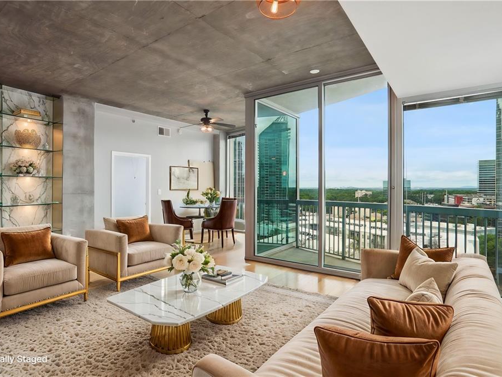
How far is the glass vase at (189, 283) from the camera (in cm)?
245.9
